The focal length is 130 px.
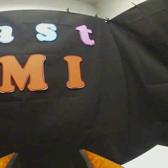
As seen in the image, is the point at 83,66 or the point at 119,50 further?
the point at 119,50

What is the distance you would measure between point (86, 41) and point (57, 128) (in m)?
1.08

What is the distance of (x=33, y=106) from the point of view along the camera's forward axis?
3.122ft

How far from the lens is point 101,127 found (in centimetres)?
117.5

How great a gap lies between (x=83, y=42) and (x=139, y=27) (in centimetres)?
75.9

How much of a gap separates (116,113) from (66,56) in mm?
816

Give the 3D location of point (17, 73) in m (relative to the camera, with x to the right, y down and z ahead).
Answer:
(-0.536, -0.113, 0.936)

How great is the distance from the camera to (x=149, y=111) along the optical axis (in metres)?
1.14

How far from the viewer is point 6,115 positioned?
854mm

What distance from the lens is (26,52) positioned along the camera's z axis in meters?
1.01

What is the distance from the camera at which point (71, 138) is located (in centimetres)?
105.0

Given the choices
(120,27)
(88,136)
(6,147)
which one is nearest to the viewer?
(6,147)

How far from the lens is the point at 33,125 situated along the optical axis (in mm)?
932

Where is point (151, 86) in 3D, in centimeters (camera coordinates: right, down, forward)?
(69.7, -0.8, 115.6)

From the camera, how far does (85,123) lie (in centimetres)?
111.7

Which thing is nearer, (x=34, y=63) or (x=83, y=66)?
(x=34, y=63)

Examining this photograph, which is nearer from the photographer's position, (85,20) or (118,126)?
(118,126)

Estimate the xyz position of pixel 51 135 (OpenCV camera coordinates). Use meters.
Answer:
(-0.266, 0.513, 0.977)

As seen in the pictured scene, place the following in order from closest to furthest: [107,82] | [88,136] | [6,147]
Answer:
[6,147] < [88,136] < [107,82]

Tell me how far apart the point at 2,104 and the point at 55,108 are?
1.491ft

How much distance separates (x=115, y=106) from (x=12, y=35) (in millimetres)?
1300

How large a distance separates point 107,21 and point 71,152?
200.8cm

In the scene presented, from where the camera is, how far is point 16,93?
35.95 inches
